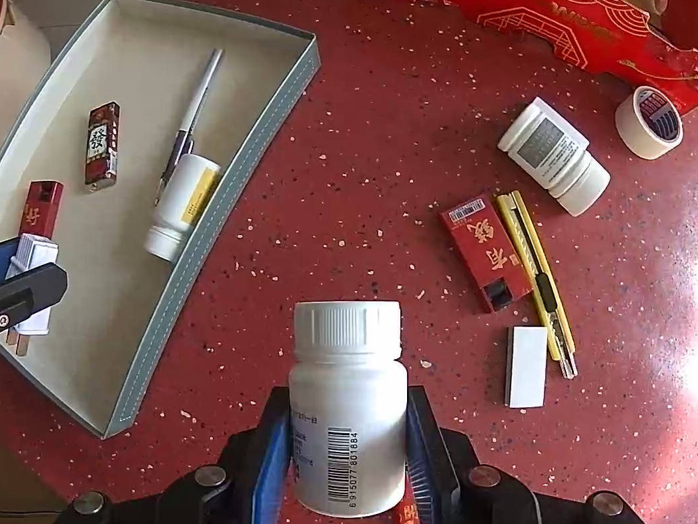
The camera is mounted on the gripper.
If the image were rotated 180 degrees in its own plane, which side of the tape roll located at (x=642, y=120) would the white jar located at (x=345, y=379) be on, left or right? right
If this image were shown on a transparent display and viewed from its back, is the tape roll located at (x=642, y=120) to the left or right of the white jar located at (x=345, y=379)? left
With depth measured from the camera, does `depth(the white jar located at (x=345, y=379)) < depth(the tape roll located at (x=642, y=120))` hold? yes
Sorting items by how far they are from the camera, closest first, does the tape roll located at (x=642, y=120) come after the white jar located at (x=345, y=379)? yes
